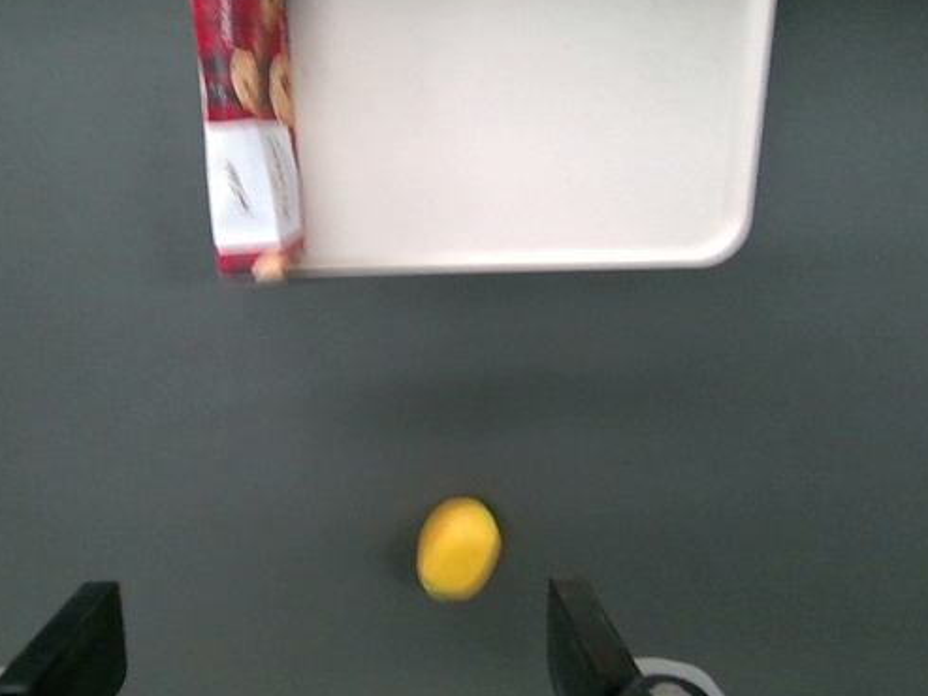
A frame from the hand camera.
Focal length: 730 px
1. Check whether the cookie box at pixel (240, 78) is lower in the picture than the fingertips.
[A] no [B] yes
A
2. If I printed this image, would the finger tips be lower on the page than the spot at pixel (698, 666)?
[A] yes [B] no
B
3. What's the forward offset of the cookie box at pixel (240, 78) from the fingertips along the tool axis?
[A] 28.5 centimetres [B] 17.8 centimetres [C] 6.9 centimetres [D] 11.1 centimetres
A
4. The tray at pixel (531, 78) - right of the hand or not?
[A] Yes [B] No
A
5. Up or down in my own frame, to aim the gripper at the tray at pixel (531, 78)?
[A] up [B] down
A
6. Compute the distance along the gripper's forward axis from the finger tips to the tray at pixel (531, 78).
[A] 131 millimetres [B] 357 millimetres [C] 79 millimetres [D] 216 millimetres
B
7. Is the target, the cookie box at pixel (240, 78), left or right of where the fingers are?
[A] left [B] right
A
